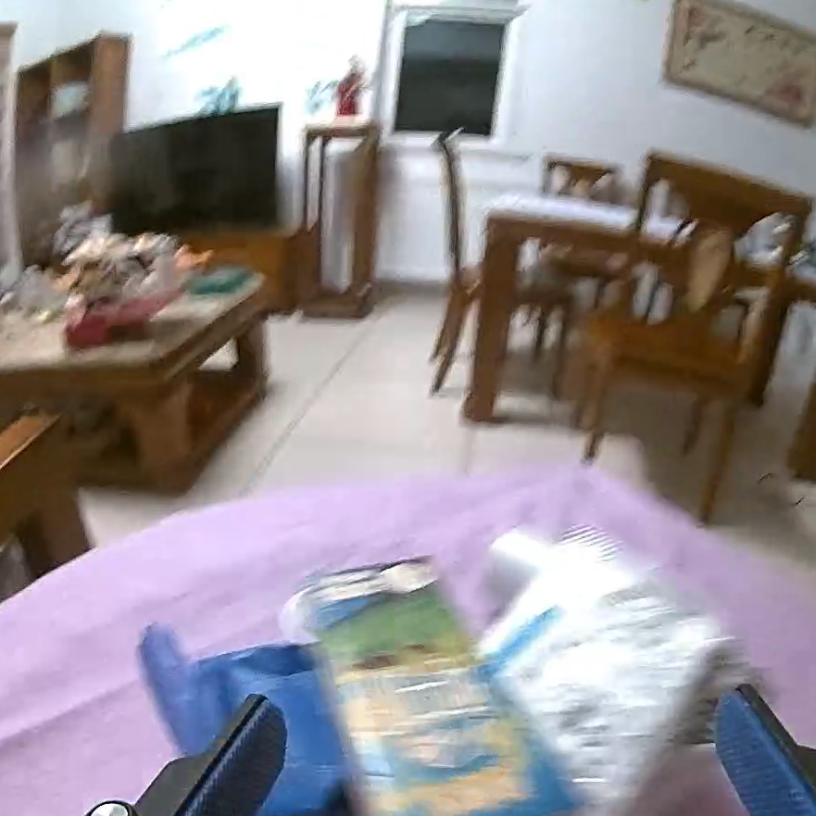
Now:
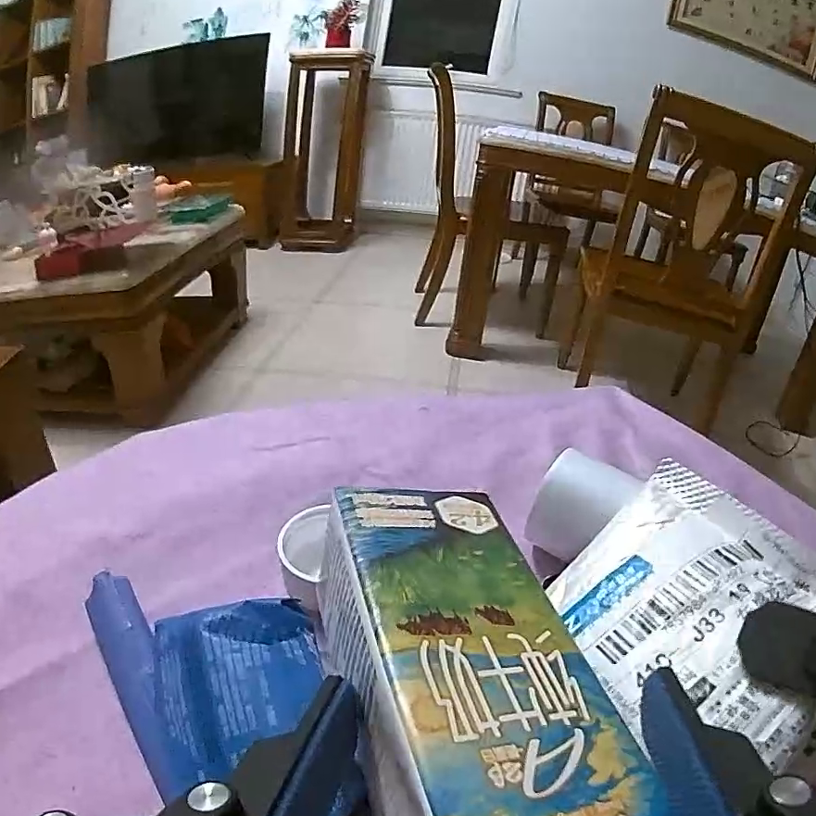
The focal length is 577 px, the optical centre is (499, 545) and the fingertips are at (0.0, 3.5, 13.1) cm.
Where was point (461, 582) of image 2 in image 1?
[397, 630]
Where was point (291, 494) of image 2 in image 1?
[302, 565]
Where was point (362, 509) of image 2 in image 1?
[329, 587]
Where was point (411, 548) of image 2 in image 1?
[361, 611]
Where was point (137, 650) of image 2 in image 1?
[181, 682]
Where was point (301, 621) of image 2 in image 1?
[309, 660]
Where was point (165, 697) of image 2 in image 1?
[203, 715]
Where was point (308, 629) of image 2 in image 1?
[315, 665]
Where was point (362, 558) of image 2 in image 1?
[325, 622]
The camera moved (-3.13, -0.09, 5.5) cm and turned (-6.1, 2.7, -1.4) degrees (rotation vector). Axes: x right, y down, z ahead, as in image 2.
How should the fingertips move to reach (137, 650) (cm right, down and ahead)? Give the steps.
In image 1: (181, 682)
Lens distortion: too large to triangulate
Depth by eye ≈ 14.8 cm
Right of the camera ≈ -11.0 cm
Down from the camera ≈ 3.2 cm
From the fingertips = (right, down, depth) − fingertips = (-11.0, 3.2, 14.8) − (0.0, 3.5, 13.1) = (-11.0, -0.3, 1.7) cm
Between the fingers? no
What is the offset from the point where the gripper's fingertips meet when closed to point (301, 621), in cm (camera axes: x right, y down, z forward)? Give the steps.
In image 1: (309, 660)
Lens distortion: too large to triangulate
Depth by eye ≈ 15.2 cm
Right of the camera ≈ -5.5 cm
Down from the camera ≈ 2.1 cm
From the fingertips = (right, down, depth) − fingertips = (-5.5, 2.1, 15.2) − (0.0, 3.5, 13.1) = (-5.5, -1.4, 2.1) cm
Between the fingers? no
